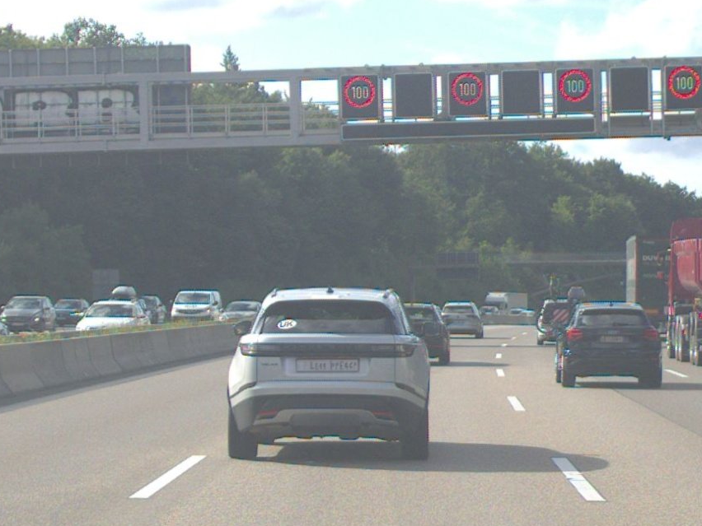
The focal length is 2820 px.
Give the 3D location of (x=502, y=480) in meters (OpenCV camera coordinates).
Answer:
(1.29, 1.84, 24.06)

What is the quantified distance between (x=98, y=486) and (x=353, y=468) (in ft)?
10.4

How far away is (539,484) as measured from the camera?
2340cm

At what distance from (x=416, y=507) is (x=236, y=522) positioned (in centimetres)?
189

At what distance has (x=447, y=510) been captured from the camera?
20.3m

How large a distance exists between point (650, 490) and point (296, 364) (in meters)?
3.69

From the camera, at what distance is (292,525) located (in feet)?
63.1

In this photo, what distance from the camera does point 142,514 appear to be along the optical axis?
65.0 ft

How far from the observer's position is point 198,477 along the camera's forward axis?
24.1 meters

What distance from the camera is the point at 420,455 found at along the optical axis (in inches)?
1081

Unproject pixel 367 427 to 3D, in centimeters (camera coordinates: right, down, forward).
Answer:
(14, 144, 2481)

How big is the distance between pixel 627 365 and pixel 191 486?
26145 mm

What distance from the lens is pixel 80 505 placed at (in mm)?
20798

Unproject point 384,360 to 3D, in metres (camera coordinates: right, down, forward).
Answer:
(0.29, 0.85, 24.81)

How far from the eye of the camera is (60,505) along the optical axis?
68.2 feet

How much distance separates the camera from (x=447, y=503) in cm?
2128
